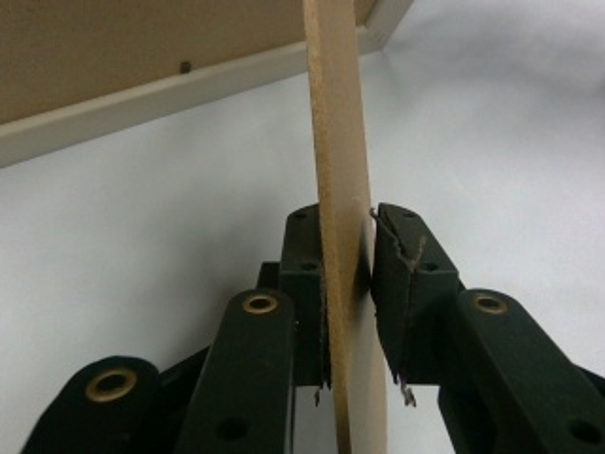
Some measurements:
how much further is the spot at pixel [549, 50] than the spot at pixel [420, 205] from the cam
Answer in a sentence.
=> How much farther the spot at pixel [549, 50] is than the spot at pixel [420, 205] from the camera: 8.0 cm.
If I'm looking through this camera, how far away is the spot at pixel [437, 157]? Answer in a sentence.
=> The distance from the camera to the spot at pixel [437, 157] comes out to 20.2 cm.
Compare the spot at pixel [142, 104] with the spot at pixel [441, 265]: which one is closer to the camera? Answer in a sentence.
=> Depth-wise, of the spot at pixel [142, 104] and the spot at pixel [441, 265], the nearer is the spot at pixel [441, 265].
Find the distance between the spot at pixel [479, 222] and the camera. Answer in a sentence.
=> The distance from the camera to the spot at pixel [479, 222] comes out to 18.2 cm.
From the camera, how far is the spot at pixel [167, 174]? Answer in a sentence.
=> The depth of the spot at pixel [167, 174] is 18.3 cm.
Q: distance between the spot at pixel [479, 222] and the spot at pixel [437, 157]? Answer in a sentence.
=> Measured in 3D, the distance from the spot at pixel [479, 222] to the spot at pixel [437, 157] is 4.0 cm.
